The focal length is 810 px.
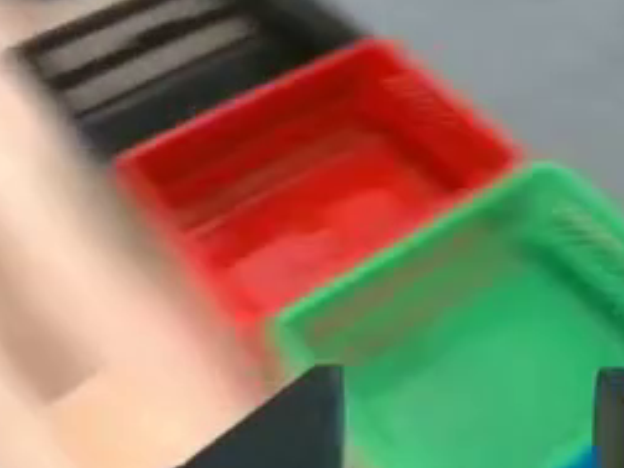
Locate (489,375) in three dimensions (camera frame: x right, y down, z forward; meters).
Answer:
(0.079, 0.062, 0.348)

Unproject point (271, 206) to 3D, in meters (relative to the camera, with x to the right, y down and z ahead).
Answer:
(-0.020, -0.014, 0.419)

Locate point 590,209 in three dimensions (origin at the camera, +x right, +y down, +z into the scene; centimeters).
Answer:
(12.1, -1.1, 34.0)

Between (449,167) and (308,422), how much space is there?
1.076 ft

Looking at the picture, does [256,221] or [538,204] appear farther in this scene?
[256,221]

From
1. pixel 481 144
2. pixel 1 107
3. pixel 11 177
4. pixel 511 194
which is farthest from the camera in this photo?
pixel 1 107

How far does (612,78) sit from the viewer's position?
1.725 metres

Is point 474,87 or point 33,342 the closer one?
point 33,342

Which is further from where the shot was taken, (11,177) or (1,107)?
(1,107)

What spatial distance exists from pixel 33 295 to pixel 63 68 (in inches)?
5.01

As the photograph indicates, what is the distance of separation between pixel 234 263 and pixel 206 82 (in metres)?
0.135

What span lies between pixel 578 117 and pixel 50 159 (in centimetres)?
140.2

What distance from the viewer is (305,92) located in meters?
0.408

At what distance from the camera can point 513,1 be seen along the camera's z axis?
1922 mm

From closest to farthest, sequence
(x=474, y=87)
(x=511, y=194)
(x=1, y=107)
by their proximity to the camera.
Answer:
(x=511, y=194) → (x=1, y=107) → (x=474, y=87)

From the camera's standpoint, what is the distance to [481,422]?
33.5 cm

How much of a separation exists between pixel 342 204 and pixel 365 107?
0.179 ft

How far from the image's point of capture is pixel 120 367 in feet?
1.213

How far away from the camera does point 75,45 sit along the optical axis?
447 mm

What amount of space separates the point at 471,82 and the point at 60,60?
140.5 cm

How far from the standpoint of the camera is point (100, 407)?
358mm

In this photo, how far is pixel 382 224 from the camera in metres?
0.407

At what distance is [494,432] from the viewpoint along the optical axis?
1.086 ft
